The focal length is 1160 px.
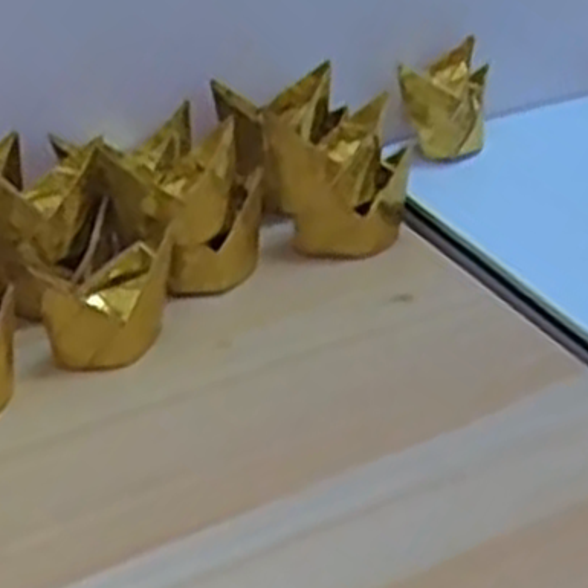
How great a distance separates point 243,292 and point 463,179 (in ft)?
0.437

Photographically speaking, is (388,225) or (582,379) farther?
(388,225)

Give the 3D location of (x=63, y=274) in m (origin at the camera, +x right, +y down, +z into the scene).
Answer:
(-0.096, -0.008, 0.481)

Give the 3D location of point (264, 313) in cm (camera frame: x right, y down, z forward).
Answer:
(-1.2, 0.8, 49.1)

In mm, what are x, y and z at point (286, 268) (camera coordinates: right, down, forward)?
(-4, -12, 525)

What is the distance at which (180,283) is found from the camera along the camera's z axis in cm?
49.6

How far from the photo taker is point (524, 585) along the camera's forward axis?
36.1 centimetres

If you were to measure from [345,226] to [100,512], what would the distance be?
0.186 metres

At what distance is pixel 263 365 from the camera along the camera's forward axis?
46.3 centimetres

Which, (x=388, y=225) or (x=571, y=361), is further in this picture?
(x=388, y=225)

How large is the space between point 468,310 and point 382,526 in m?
0.132

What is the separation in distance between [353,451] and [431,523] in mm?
48

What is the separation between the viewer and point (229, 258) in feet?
1.635

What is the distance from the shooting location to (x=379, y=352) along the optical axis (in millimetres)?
470

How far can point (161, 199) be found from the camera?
19.00 inches

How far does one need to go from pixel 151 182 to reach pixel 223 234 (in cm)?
3.8

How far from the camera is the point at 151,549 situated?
14.88 inches

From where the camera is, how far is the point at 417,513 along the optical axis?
38.8 cm

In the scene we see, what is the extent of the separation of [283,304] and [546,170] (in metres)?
0.162

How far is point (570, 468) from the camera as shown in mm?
403
